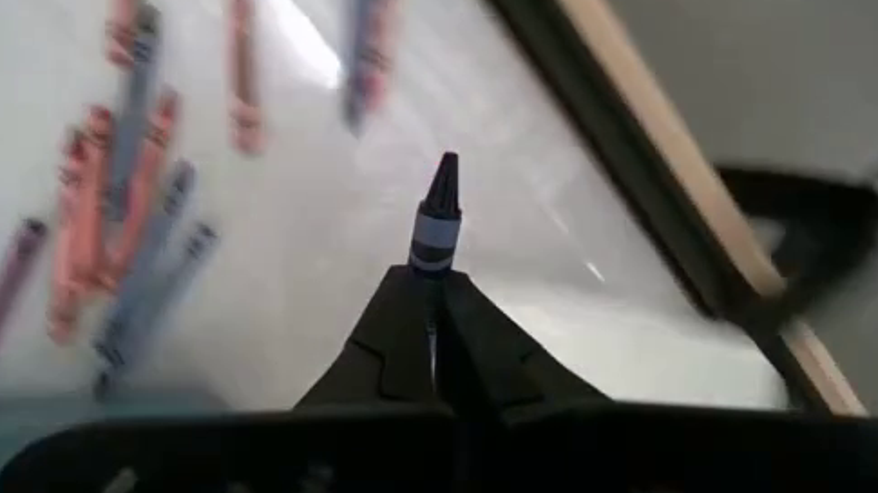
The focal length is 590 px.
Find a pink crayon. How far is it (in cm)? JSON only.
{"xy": [66, 289], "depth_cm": 24.7}
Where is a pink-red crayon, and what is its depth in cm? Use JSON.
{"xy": [142, 185], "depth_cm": 24.6}
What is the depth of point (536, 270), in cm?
27.1
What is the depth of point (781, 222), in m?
0.28
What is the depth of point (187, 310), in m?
0.26
